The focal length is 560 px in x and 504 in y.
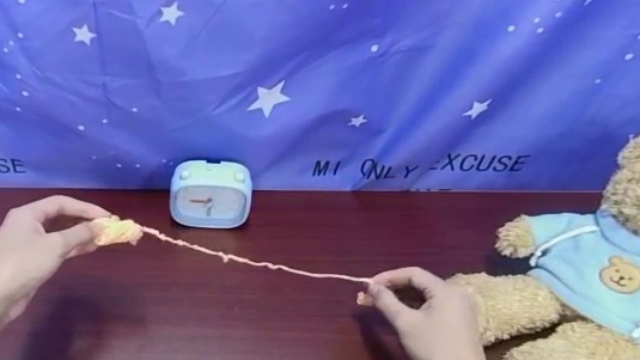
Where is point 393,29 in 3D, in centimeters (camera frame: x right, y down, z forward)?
(6.5, -16.0, 61.9)

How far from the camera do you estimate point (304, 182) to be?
738 mm

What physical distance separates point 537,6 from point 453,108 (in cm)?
12.2

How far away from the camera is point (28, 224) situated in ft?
1.255

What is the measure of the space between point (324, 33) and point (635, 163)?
314 mm

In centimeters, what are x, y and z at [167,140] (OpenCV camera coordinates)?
(-16.4, -5.1, 61.0)

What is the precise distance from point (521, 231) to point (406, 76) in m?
0.214

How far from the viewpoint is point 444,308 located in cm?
49.3

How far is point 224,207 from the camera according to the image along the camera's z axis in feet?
2.100

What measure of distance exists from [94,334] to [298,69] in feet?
1.174

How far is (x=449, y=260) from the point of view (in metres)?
0.678

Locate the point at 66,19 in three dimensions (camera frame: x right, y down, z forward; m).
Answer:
(-0.217, -0.157, 0.473)

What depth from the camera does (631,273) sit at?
585 mm

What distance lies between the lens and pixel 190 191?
0.616 meters

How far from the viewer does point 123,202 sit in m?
0.671

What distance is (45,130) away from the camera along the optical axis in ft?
1.907

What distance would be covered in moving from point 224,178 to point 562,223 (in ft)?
1.097
